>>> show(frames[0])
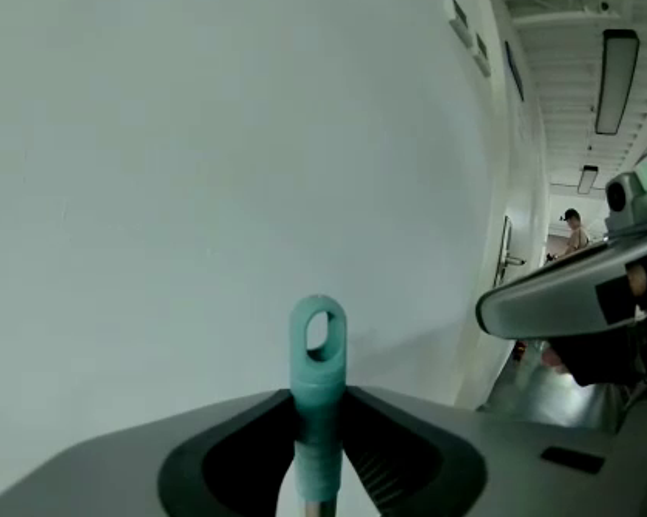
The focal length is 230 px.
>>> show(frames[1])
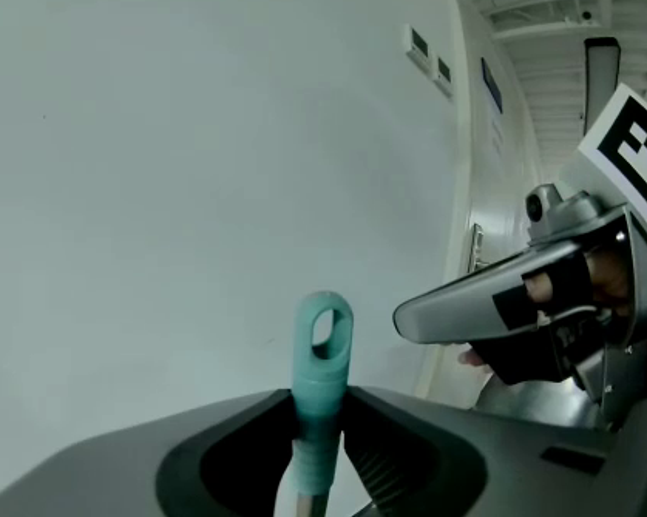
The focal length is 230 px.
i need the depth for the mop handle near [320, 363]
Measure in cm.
9 cm
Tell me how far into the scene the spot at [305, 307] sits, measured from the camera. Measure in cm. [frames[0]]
9 cm
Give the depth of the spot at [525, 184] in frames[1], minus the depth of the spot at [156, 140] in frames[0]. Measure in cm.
133 cm
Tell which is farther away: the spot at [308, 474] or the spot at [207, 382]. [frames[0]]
The spot at [207, 382]
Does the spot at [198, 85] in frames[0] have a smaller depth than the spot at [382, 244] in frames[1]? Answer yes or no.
Yes
